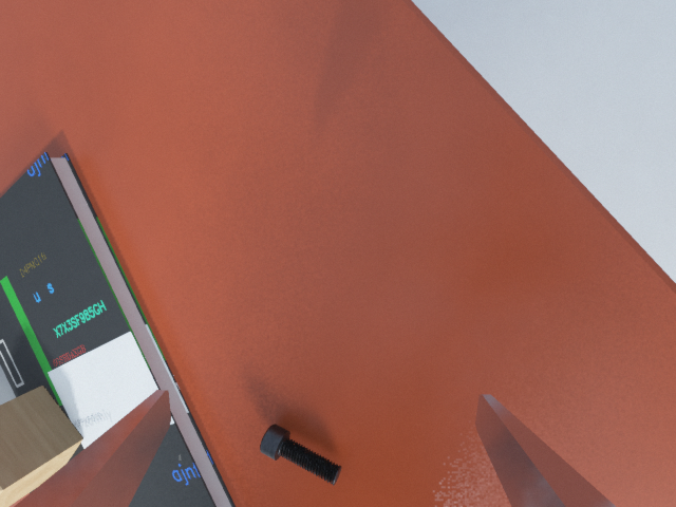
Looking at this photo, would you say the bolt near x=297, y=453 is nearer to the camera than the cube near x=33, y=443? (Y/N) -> Y.
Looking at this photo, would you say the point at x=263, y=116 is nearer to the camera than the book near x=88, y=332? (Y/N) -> Y.
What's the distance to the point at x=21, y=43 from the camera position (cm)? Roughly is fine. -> Close to 19 cm.
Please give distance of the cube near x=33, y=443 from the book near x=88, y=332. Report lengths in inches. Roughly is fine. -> roughly 3 in
